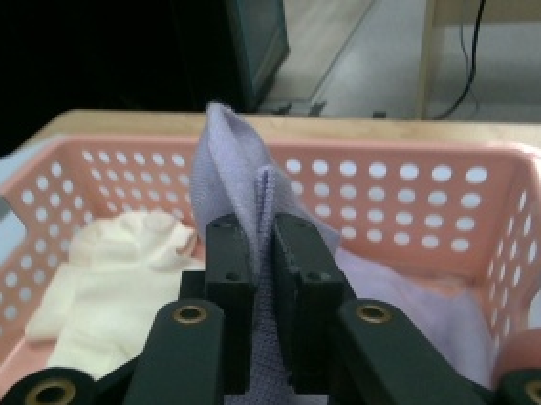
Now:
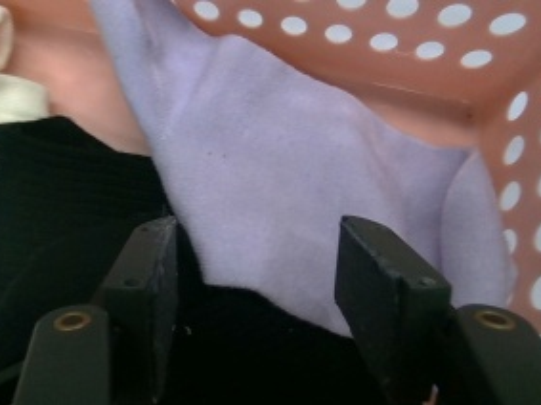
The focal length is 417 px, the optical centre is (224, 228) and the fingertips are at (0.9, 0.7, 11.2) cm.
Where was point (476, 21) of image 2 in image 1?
[448, 222]
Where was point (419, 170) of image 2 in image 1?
[439, 310]
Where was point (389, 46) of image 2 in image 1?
[405, 240]
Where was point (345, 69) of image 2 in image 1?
[384, 257]
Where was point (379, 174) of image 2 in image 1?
[410, 310]
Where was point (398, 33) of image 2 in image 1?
[407, 232]
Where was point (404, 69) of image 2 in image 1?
[421, 255]
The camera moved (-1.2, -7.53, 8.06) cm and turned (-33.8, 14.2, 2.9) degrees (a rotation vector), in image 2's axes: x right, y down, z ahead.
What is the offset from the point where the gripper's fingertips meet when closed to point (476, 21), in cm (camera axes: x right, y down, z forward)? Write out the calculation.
Match in image 1: (448, 222)
Lens distortion: small
With the camera's turn undone = (448, 222) rotated by (33.8, -14.2, -2.9) degrees = (350, -56)
Disparity in x = 350 − 476 = -126 px
Pixels from centre = 350 − 224 = 126 px
Depth = (focal length × move right − pixels from centre × move ahead) / disparity = (417 × (-1.2) − 126 × 8.06) / (-126) = (-500.4 − 1015.56) / (-126) = -1515.96 / (-126) = 12.0 cm
Right of the camera = (x − centre x) × depth / focal length = (476 − 224) × 12.0 / 417 = 7.3 cm
Down from the camera = (y − centre y) × depth / focal length = (21 − 228) × 12.0 / 417 = -6.0 cm
Offset = (right, down, depth) − fingertips = (7.3, -6.0, 12.0) − (0.9, 0.7, 11.2) = (6.4, -6.7, 0.8) cm
Is that point where the fingertips would close? no
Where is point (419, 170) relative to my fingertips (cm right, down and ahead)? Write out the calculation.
Match in image 1: (439, 310)
Lens distortion: small
With the camera's turn undone = (439, 310) rotated by (33.8, -14.2, -2.9) degrees = (326, 48)
Disparity in y = 48 − 170 = -122 px
Pixels from centre = 48 − 228 = -180 px
Depth = (focal length × move down − pixels from centre × move ahead) / disparity = (417 × (-7.53) − (-180) × 8.06) / (-122) = (-3140.01 − (-1450.8)) / (-122) = -1689.21 / (-122) = 13.8 cm
Right of the camera = (x − centre x) × depth / focal length = (419 − 224) × 13.8 / 417 = 6.5 cm
Down from the camera = (y − centre y) × depth / focal length = (170 − 228) × 13.8 / 417 = -1.9 cm
Offset = (right, down, depth) − fingertips = (6.5, -1.9, 13.8) − (0.9, 0.7, 11.2) = (5.6, -2.6, 2.6) cm
Is that point where the fingertips would close? no
